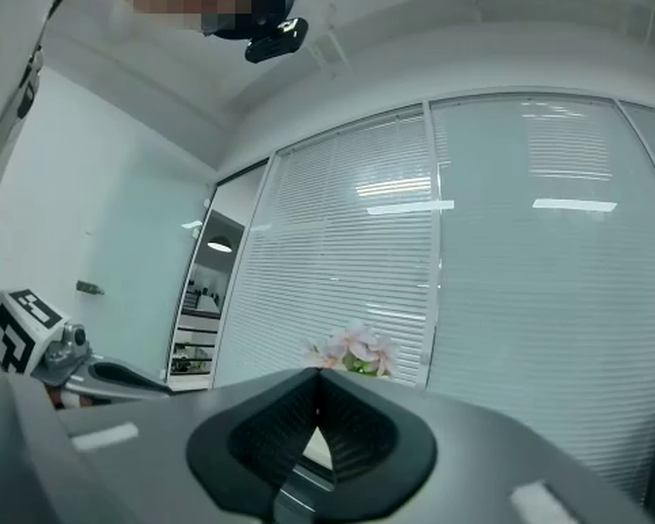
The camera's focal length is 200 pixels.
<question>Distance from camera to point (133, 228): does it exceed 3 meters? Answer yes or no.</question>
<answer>no</answer>
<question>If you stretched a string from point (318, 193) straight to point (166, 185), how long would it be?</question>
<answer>Estimated: 1.59 meters.</answer>
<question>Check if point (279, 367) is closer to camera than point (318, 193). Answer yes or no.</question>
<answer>yes</answer>
